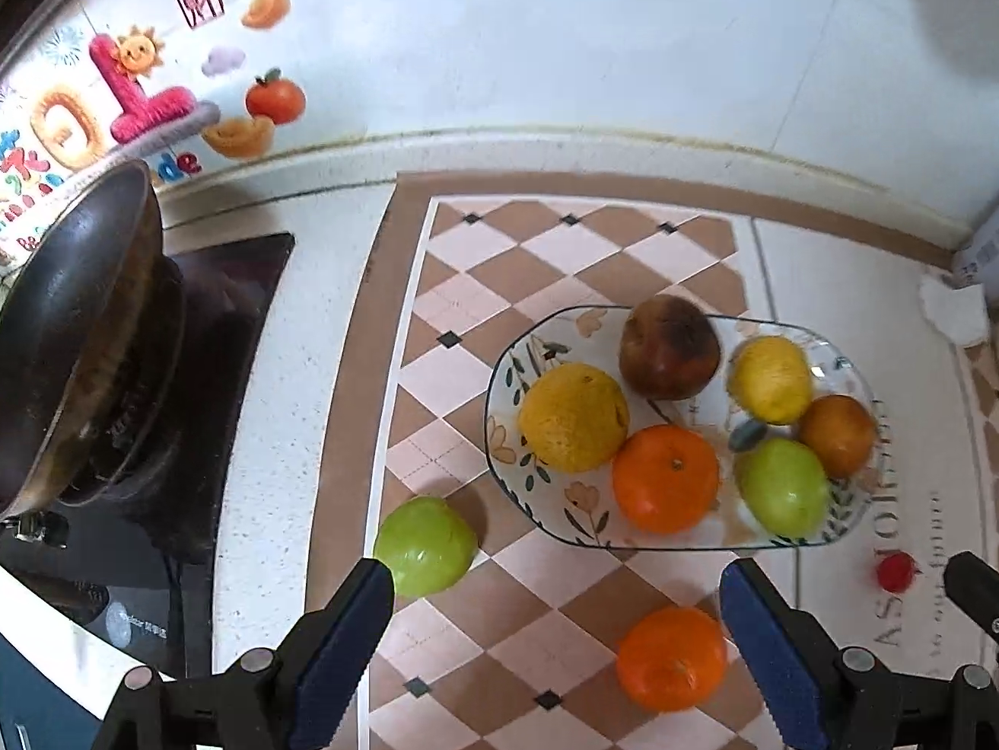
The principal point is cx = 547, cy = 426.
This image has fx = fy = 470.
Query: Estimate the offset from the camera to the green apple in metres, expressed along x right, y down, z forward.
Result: (0.132, 0.030, 0.244)
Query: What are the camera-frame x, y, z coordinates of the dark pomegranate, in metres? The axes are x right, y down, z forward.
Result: (0.064, -0.048, 0.252)
